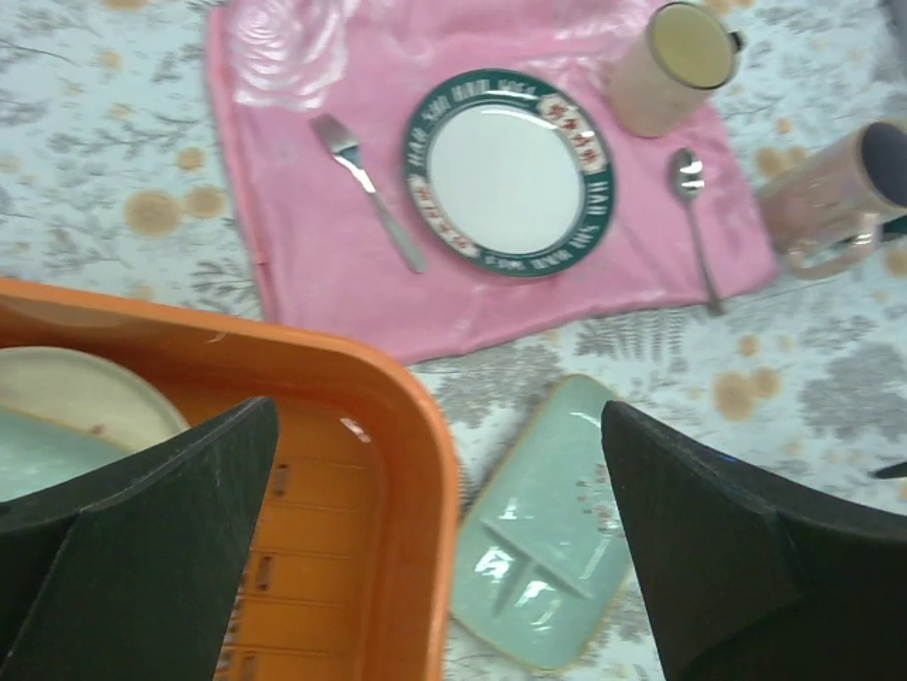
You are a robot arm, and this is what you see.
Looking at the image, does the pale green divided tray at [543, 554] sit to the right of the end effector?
Yep
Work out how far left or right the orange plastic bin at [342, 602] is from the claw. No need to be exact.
Left by 7 centimetres
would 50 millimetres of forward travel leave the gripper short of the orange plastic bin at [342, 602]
Nope
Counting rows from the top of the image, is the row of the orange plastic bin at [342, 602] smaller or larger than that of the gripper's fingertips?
Larger
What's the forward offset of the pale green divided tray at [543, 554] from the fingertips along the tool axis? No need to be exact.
~8 centimetres
